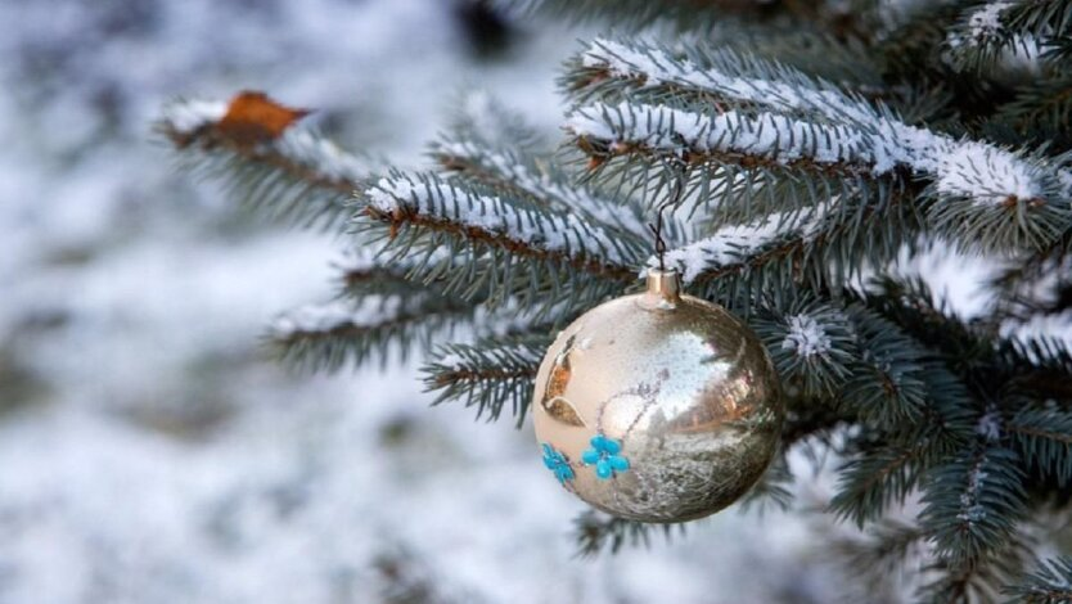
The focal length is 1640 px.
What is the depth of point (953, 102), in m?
0.50
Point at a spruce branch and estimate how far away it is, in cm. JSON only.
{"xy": [498, 242], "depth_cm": 43.1}
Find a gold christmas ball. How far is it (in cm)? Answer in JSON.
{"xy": [658, 406], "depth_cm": 41.0}
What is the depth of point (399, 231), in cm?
41.5
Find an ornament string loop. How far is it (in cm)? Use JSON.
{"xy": [661, 213], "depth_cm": 41.9}
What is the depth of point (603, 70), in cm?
42.1
